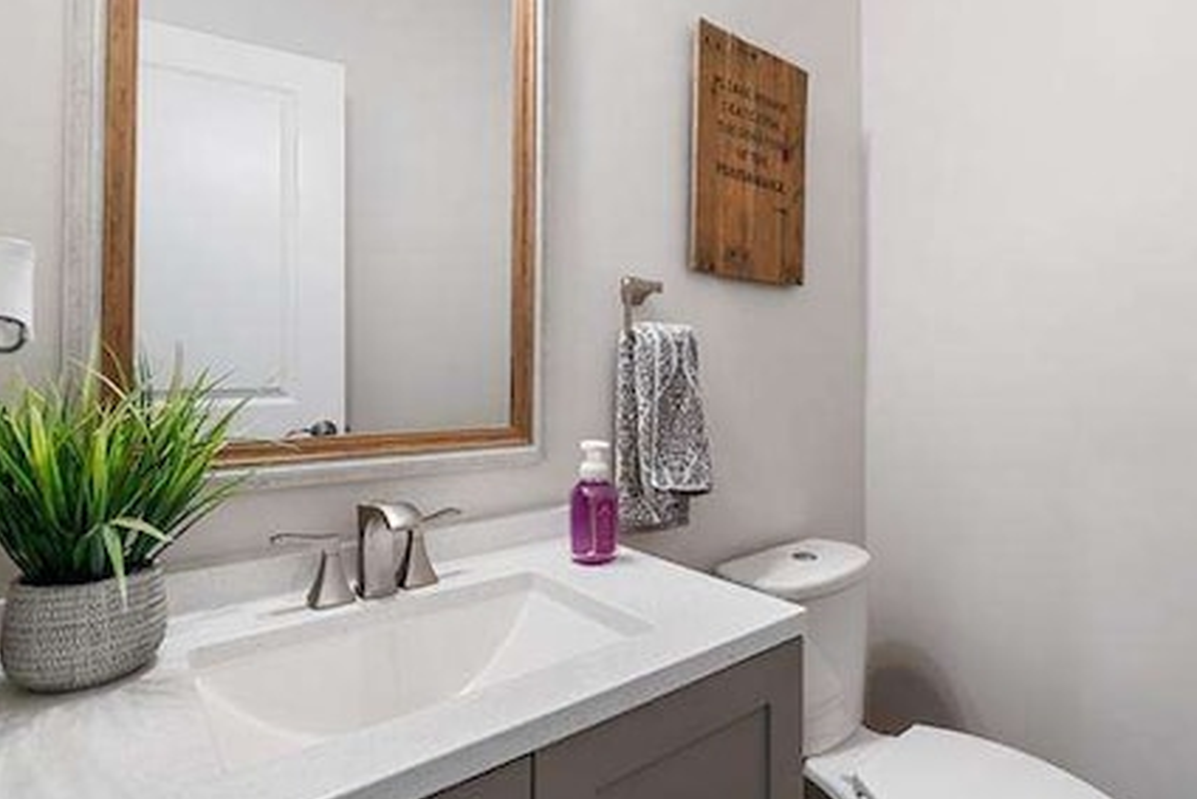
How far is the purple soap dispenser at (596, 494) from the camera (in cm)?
106.8
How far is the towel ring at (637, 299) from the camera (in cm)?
127.4
